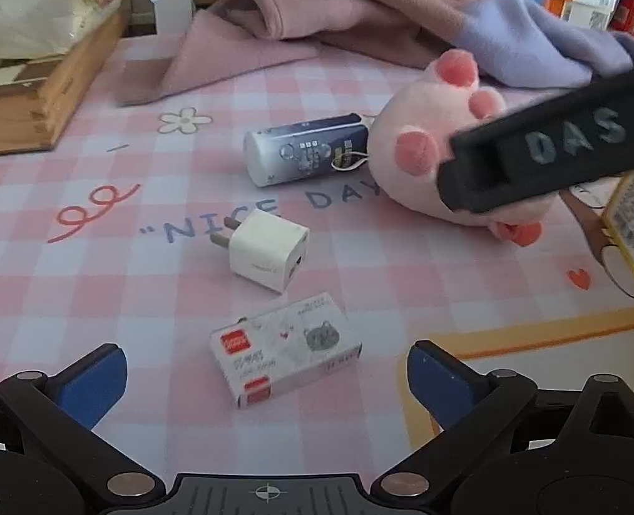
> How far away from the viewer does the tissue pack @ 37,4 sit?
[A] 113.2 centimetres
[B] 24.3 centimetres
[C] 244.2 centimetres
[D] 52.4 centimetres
[B]
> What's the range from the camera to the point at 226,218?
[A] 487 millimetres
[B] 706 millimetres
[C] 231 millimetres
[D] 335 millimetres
[C]
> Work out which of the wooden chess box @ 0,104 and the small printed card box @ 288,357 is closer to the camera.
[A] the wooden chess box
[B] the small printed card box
[B]
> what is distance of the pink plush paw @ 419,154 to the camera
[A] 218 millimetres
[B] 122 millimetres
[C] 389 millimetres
[A]
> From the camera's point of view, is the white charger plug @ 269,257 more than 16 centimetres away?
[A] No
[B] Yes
[B]
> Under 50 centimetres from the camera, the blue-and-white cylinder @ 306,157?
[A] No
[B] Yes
[B]
